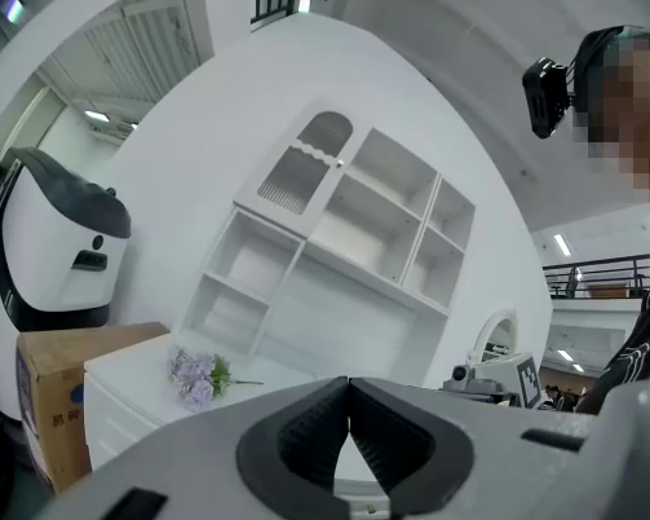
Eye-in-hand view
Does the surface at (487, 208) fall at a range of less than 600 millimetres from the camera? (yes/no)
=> No
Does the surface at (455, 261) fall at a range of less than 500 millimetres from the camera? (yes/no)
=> No
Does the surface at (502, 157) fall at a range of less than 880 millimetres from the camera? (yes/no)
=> No
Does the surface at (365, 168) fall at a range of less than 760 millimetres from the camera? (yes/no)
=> No
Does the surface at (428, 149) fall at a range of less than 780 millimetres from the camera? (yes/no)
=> No
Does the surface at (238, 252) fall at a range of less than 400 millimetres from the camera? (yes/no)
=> No
